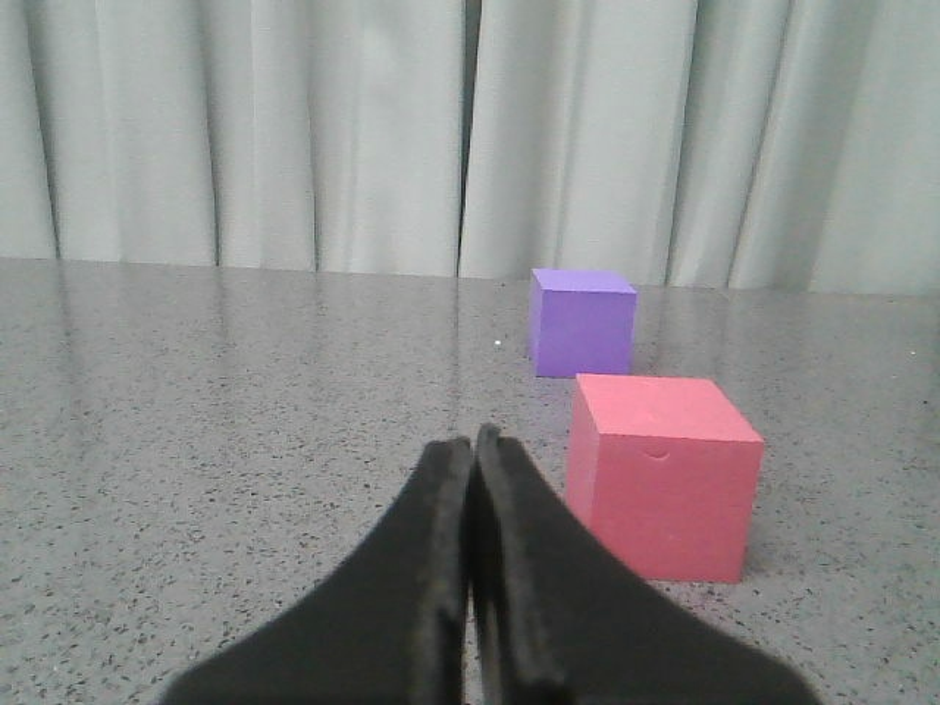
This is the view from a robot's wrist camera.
Does the pink cube at 664,454 measure under 16 cm across?
(1) Yes
(2) No
1
With the purple cube at 582,309 as the fixed target, is the pink cube at 664,454 moved down or up in the image?
(1) up
(2) down
1
Does the pink cube at 664,454 have to move left or right to be centred horizontally in the picture?
(1) left
(2) right
1
Suppose the purple cube at 582,309 doesn't move. Would the pink cube at 664,454 have to travel farther from the camera or closer to the camera to reach it?
(1) farther
(2) closer
1
